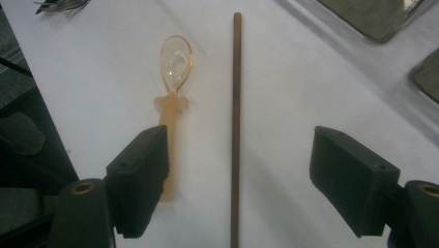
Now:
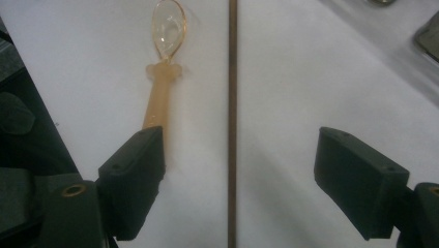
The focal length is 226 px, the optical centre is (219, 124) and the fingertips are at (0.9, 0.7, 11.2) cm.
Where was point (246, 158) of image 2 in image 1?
[249, 181]
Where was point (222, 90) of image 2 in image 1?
[226, 121]
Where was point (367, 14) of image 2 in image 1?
[364, 51]
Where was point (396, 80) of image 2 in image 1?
[393, 115]
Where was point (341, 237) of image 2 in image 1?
out of view
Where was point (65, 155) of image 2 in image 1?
[73, 175]
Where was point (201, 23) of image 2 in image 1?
[206, 56]
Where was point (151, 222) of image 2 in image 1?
out of view
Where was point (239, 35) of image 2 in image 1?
[243, 69]
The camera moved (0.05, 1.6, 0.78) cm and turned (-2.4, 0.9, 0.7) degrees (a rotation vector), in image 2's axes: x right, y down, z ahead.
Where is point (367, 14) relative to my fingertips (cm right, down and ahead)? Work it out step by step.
In image 1: (364, 51)
Lens distortion: small
With the camera's turn undone = (364, 51) rotated by (2.4, -0.9, -0.7) degrees = (360, 39)
Parallax in y = 39 - 14 = 25 px
Pixels from centre = 39 - 124 = -85 px
Depth = (focal length * move down - pixels from centre * move ahead) / parallax = (226 * 1.6 - (-85) * 0.78) / 25 = (361.6 - (-66.3)) / 25 = 427.9 / 25 = 17.1 cm
Right of the camera = (x - centre x) * depth / focal length = (367 - 219) * 17.1 / 226 = 11.2 cm
Down from the camera = (y - centre y) * depth / focal length = (14 - 124) * 17.1 / 226 = -8.3 cm
From the fingertips = (right, down, depth) - fingertips = (11.2, -8.3, 17.1) - (0.9, 0.7, 11.2) = (10.3, -9.0, 5.9) cm
Would the fingertips close on that exact spot? no
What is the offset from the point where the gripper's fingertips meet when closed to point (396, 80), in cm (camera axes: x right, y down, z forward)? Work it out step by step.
In image 1: (393, 115)
Lens distortion: small
With the camera's turn undone = (393, 115) rotated by (2.4, -0.9, -0.7) degrees = (388, 104)
Parallax in y = 104 - 80 = 24 px
Pixels from centre = 104 - 124 = -20 px
Depth = (focal length * move down - pixels from centre * move ahead) / parallax = (226 * 1.6 - (-20) * 0.78) / 24 = (361.6 - (-15.6)) / 24 = 377.2 / 24 = 15.7 cm
Right of the camera = (x - centre x) * depth / focal length = (396 - 219) * 15.7 / 226 = 12.3 cm
Down from the camera = (y - centre y) * depth / focal length = (80 - 124) * 15.7 / 226 = -3.1 cm
From the fingertips = (right, down, depth) - fingertips = (12.3, -3.1, 15.7) - (0.9, 0.7, 11.2) = (11.4, -3.8, 4.5) cm
Would the fingertips close on that exact spot? no
